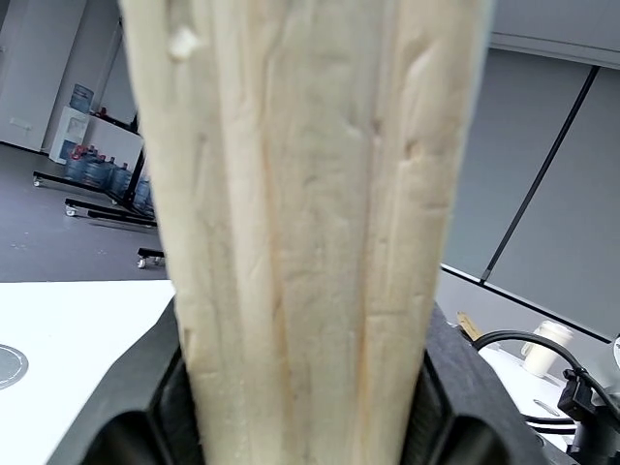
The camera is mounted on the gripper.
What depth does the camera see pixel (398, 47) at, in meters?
around 0.040 meters

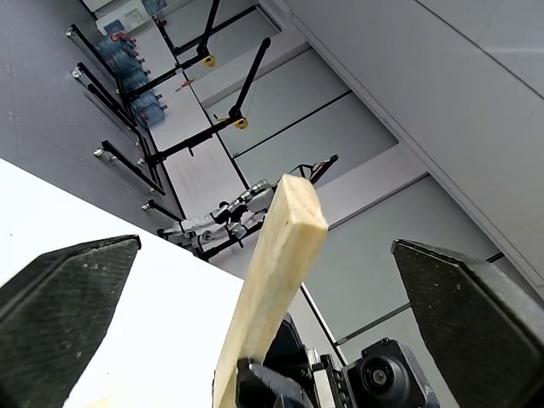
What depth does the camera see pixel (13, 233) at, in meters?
around 0.324 meters

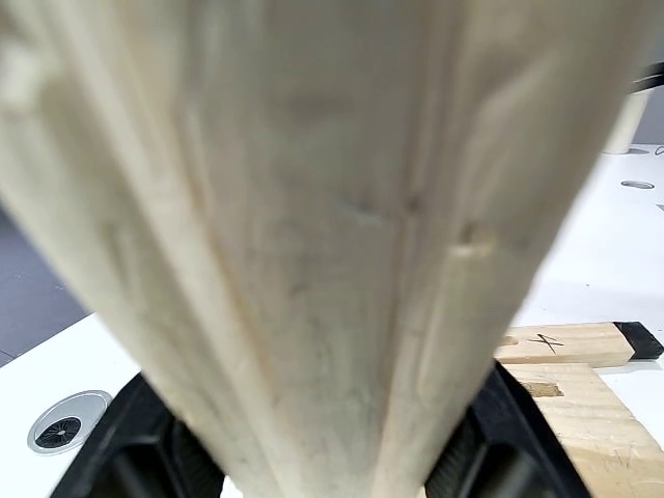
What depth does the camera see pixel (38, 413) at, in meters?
around 0.252 meters

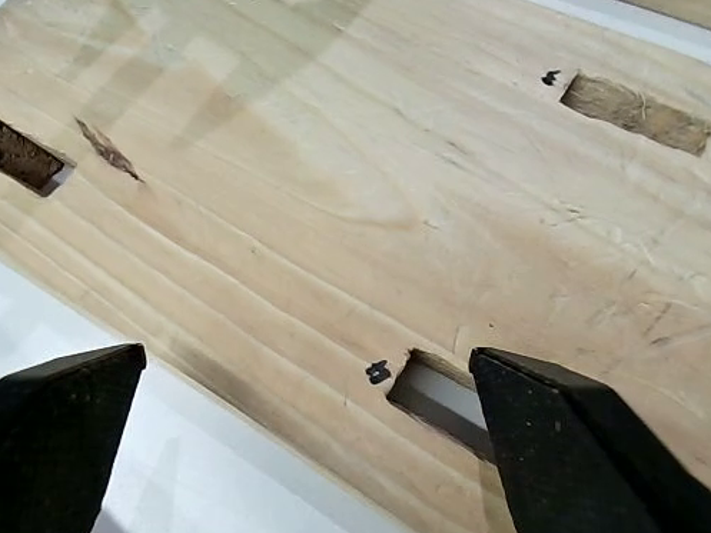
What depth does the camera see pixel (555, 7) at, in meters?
around 0.174 meters

